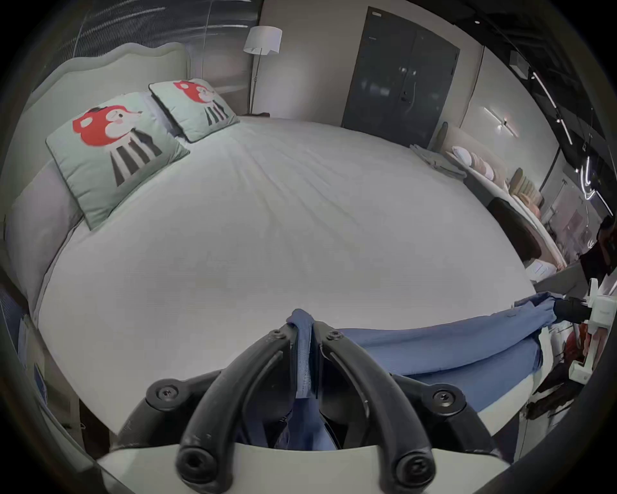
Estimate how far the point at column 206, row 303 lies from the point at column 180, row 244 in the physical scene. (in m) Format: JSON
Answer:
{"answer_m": 0.125}
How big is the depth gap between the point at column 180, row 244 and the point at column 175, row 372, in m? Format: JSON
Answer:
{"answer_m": 0.118}
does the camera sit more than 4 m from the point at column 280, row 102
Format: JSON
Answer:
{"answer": false}
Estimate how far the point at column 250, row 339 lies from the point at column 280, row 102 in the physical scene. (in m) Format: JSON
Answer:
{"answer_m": 2.816}
